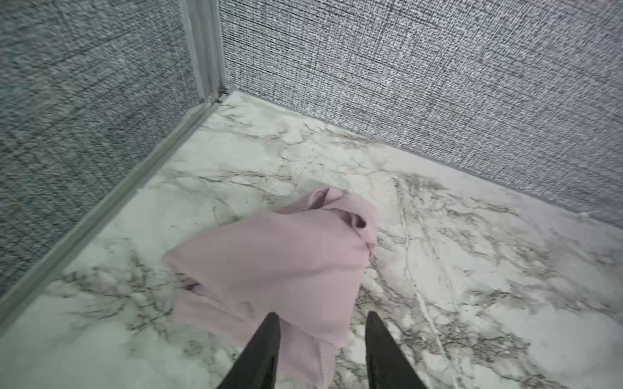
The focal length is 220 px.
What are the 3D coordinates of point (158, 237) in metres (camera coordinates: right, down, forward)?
(-0.176, 0.039, 0.236)

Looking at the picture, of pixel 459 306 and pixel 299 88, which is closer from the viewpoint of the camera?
pixel 459 306

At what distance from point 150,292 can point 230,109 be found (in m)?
0.291

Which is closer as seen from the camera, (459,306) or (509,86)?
(459,306)

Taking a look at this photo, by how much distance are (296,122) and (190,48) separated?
0.700ft

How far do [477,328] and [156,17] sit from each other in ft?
1.855

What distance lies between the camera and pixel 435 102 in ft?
1.312

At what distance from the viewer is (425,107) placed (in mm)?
410

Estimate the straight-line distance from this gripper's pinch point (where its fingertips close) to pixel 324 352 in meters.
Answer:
0.151

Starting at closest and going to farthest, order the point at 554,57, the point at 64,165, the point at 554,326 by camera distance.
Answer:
the point at 64,165
the point at 554,326
the point at 554,57

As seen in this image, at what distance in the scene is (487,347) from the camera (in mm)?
251

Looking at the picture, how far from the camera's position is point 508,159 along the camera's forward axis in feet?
1.469

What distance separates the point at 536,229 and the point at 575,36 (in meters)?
0.281

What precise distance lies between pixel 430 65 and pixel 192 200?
414mm

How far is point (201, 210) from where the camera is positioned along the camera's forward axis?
0.869 ft

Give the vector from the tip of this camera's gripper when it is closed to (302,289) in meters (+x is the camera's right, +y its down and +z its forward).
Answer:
(-0.015, 0.027, 0.106)

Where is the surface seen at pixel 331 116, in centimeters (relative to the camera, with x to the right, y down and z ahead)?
(2.4, -15.6, 44.2)

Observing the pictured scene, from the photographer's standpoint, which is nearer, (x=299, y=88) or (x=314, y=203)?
(x=314, y=203)

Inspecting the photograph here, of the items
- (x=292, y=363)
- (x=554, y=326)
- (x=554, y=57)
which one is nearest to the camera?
(x=292, y=363)

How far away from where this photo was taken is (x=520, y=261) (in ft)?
1.105

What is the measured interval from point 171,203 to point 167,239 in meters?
0.045

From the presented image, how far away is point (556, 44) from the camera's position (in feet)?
1.031

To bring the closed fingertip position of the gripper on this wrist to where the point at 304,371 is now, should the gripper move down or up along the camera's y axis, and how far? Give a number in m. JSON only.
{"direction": "down", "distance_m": 0.100}

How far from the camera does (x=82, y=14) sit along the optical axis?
22.4 centimetres

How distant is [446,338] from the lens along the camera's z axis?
246 millimetres

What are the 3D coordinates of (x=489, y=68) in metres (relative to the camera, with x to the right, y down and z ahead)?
(0.273, -0.197, 0.350)

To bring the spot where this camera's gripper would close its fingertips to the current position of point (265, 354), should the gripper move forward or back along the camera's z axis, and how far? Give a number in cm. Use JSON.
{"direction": "back", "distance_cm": 2.3}
